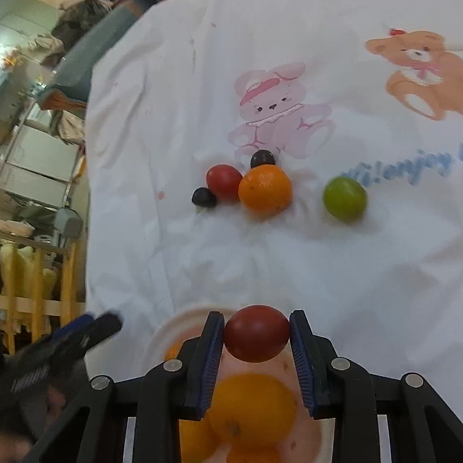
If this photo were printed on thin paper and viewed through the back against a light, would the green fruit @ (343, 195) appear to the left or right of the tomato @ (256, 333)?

Left.

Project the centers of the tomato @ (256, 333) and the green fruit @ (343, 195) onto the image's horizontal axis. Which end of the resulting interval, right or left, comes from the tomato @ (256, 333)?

Left.

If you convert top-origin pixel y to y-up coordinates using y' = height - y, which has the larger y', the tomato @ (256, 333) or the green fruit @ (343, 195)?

The green fruit.

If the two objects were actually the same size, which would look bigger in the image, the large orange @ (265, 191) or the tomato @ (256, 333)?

The tomato.

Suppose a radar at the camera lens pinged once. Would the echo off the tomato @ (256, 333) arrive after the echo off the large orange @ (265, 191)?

No.

